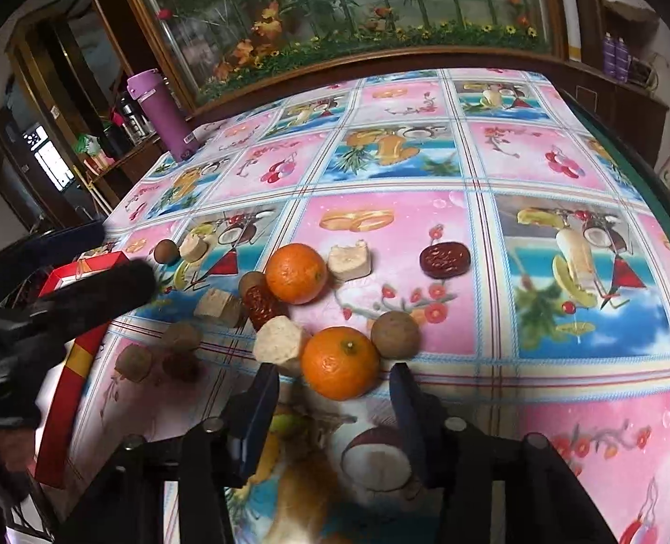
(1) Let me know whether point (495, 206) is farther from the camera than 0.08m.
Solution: Yes.
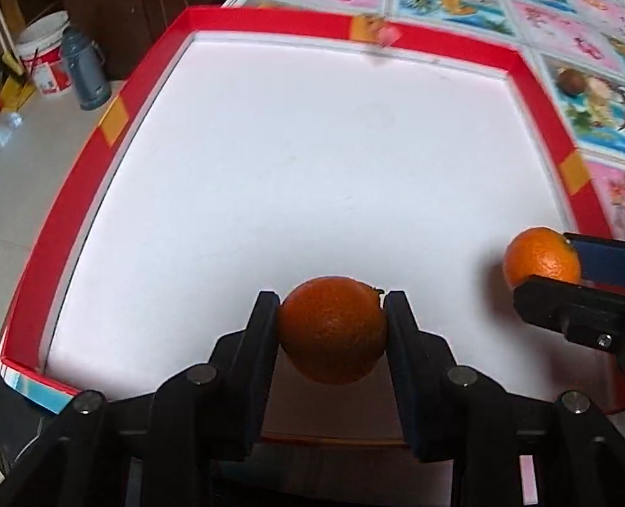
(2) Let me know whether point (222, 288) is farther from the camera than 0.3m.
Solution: No.
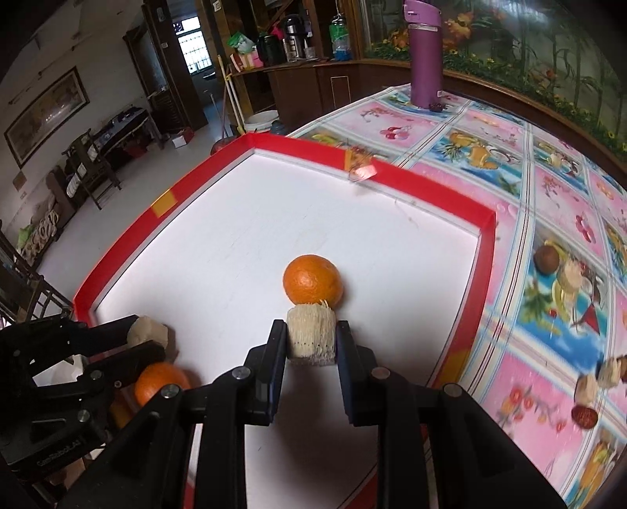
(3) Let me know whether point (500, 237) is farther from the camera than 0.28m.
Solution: No.
